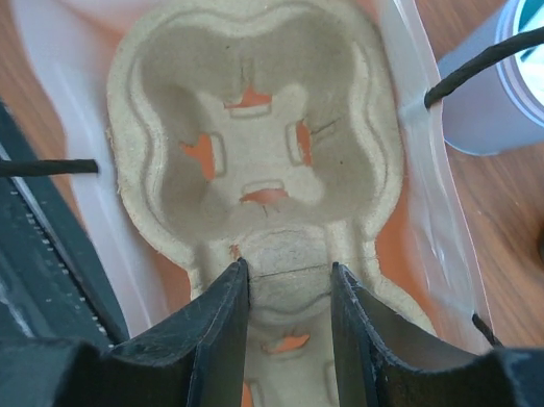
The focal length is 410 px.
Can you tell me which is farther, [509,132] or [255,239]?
[509,132]

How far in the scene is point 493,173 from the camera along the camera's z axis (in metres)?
0.383

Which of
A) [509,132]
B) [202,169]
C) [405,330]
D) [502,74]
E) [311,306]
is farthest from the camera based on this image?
[509,132]

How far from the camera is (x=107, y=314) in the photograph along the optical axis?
1.343ft

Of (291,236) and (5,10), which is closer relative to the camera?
(291,236)

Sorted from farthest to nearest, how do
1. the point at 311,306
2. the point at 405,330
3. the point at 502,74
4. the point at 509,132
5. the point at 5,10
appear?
the point at 5,10 → the point at 509,132 → the point at 502,74 → the point at 311,306 → the point at 405,330

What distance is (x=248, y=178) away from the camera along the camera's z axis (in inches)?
7.54

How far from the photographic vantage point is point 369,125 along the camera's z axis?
0.155 m

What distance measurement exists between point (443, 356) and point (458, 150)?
1.168 feet

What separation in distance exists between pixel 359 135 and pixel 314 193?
0.127ft

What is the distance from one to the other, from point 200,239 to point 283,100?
0.260 feet

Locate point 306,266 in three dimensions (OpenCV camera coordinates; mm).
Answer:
(13, 23, 148)

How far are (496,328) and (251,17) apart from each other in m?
0.376

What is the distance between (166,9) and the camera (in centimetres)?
15.3

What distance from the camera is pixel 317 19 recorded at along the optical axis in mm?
157

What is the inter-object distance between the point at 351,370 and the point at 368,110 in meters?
0.096

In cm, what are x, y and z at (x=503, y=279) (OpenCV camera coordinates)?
(22.6, 7.4, 38.4)

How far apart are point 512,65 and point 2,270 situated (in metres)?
0.464

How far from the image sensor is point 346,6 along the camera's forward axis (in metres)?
0.154

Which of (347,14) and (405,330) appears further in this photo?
(347,14)

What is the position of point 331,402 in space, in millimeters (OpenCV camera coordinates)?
(25, 82, 164)

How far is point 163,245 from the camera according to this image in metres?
0.144

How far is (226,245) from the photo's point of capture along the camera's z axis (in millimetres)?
152
